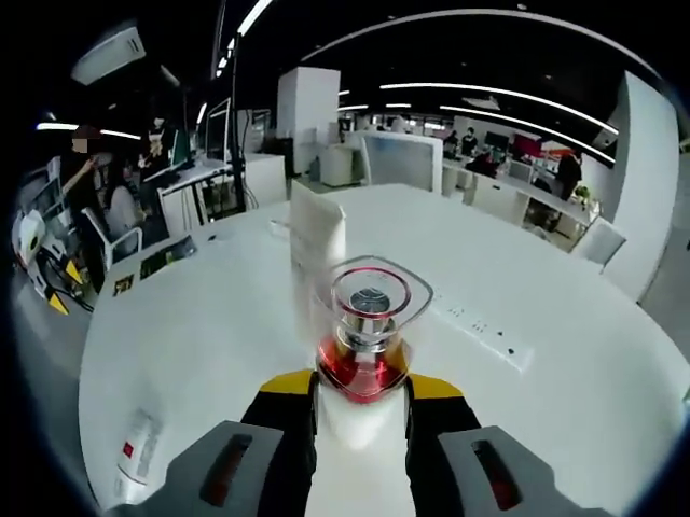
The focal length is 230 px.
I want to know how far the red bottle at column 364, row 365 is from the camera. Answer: Looks like 8.4 centimetres.
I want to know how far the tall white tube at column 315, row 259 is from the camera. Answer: Looks like 10.7 centimetres.
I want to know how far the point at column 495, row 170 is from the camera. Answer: Looks like 173.2 centimetres.
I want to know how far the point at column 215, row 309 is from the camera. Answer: Looks like 27.8 centimetres.
